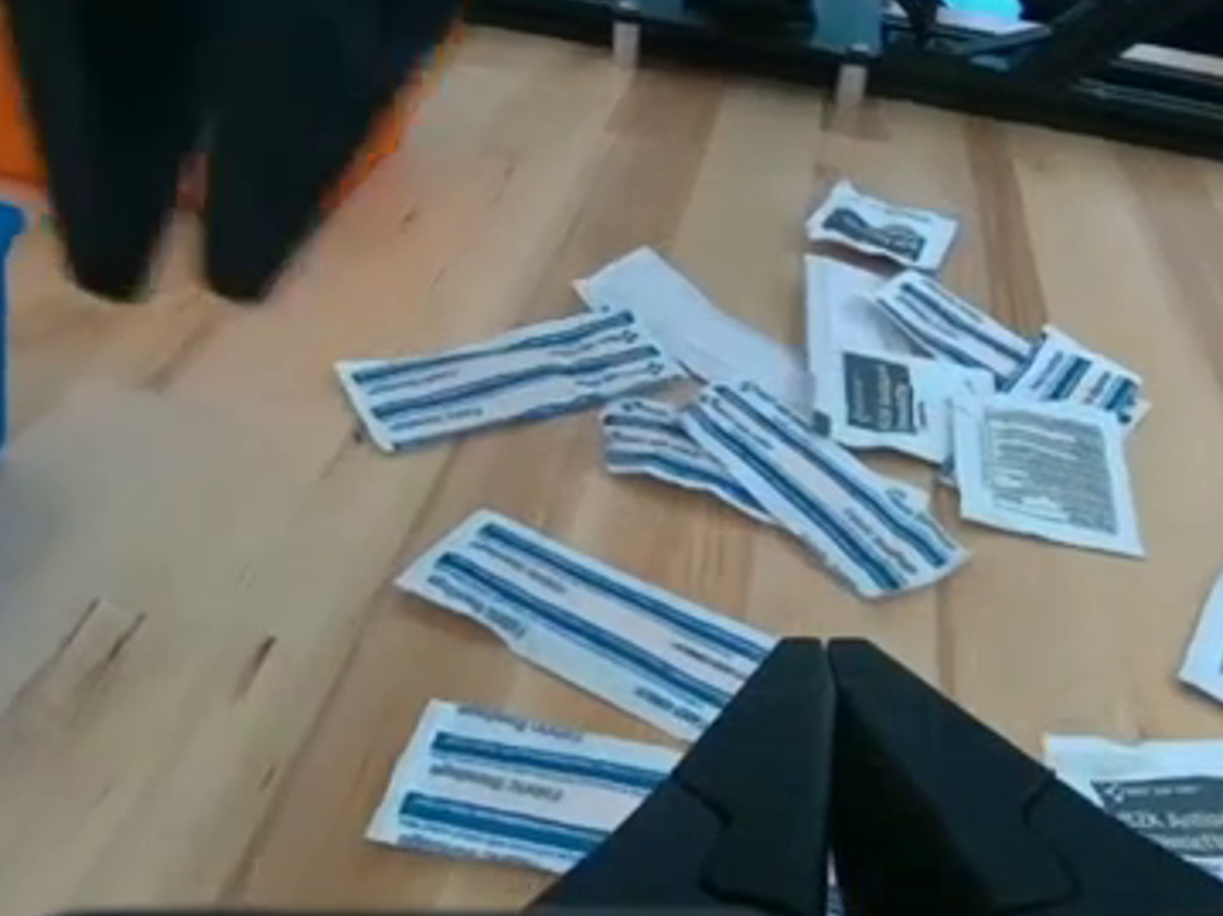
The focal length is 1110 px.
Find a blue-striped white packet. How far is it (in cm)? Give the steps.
Position in the image: (553, 369)
Endpoints: (355, 409), (662, 347)
Span in pixels = √((662 − 355)² + (409 − 347)²) = 313 px
Real span ≈ 8.8 cm
Depth = focal length × real span / span in pixels = 1110 × 8.8 / 313 = 31.2 cm
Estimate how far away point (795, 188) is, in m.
0.427
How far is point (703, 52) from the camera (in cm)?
51.2
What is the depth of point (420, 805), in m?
0.196
